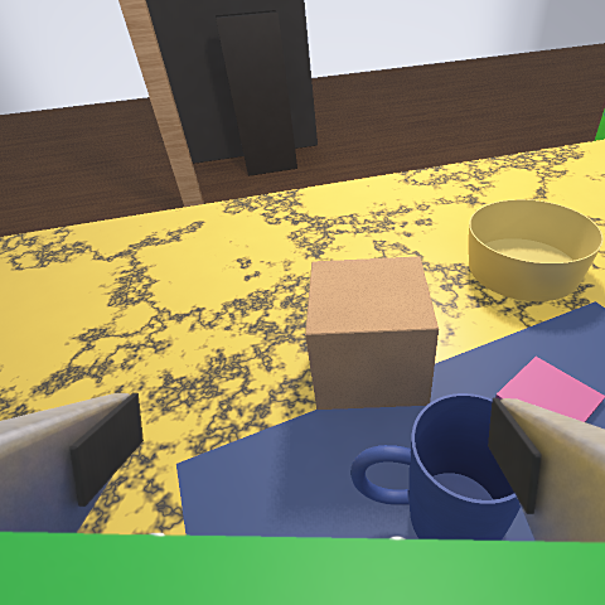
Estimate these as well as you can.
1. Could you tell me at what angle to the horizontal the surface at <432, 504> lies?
approximately 89 degrees
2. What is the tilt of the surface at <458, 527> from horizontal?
approximately 89 degrees
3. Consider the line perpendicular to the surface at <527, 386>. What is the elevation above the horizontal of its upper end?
approximately 90 degrees
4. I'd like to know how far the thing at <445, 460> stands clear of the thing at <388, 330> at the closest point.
approximately 6.1 centimetres
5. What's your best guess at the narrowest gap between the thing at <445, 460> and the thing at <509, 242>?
approximately 22.6 centimetres
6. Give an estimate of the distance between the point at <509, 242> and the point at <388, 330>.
approximately 33.4 centimetres
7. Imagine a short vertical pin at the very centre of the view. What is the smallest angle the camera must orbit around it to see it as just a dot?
approximately 51 degrees
